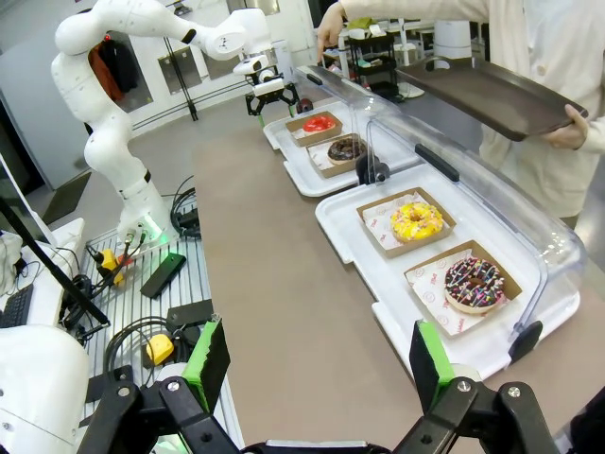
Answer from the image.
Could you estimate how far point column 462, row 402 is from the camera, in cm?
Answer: 8.2 centimetres
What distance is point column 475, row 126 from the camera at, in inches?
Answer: 100.6 inches
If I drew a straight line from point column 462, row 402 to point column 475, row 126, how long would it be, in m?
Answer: 3.005 metres
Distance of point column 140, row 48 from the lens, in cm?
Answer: 327.9 centimetres
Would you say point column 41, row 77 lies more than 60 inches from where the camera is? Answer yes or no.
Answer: Yes
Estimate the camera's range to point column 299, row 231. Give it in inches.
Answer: 27.0 inches
